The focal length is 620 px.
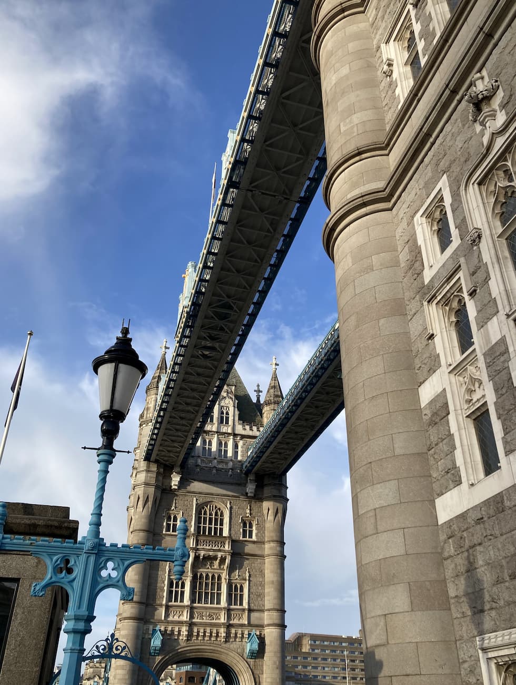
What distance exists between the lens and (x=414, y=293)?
10.9 metres

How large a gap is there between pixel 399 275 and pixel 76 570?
26.1 feet

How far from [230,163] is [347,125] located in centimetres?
1290

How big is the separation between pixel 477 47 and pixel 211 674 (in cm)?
8176

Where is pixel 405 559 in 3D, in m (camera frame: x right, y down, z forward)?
(2.15, 3.16, 9.09)

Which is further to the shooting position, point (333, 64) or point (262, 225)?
point (262, 225)

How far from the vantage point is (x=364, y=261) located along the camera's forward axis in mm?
11875

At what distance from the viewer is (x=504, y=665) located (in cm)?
719

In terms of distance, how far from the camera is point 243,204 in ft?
90.1

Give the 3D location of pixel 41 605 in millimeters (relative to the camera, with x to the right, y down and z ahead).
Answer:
(-2365, 2865, 6801)

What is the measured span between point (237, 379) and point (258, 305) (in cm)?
2596

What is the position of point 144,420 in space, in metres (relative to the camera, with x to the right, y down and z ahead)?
(-9.28, 6.35, 50.97)

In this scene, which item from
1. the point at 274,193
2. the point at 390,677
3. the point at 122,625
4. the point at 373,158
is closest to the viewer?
the point at 390,677

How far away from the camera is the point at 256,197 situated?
27.1 meters

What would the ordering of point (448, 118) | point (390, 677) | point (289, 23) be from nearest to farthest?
point (390, 677), point (448, 118), point (289, 23)

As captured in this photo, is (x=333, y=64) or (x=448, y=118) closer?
(x=448, y=118)

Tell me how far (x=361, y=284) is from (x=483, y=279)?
3.29 metres

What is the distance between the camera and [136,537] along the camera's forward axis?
42.0m

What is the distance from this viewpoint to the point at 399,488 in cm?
956

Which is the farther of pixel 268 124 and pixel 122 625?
pixel 122 625

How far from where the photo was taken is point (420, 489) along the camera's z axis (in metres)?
9.41

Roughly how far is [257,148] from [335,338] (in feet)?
39.5

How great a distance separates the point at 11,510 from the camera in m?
8.10
